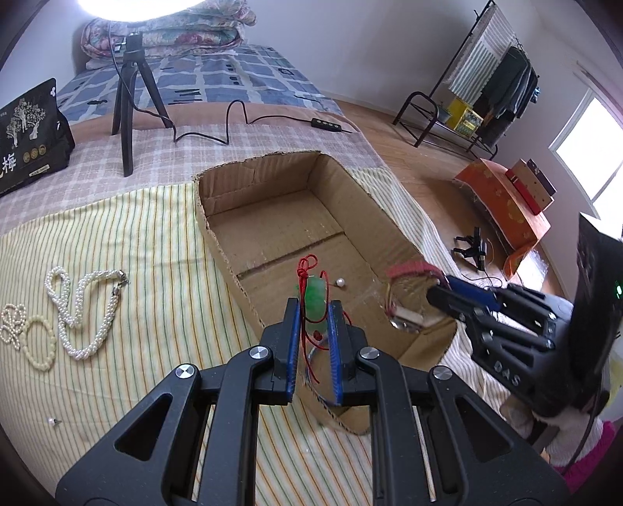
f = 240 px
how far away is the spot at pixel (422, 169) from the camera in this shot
1353 millimetres.
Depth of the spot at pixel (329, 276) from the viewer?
254 millimetres.
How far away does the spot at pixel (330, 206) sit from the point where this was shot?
303 millimetres.
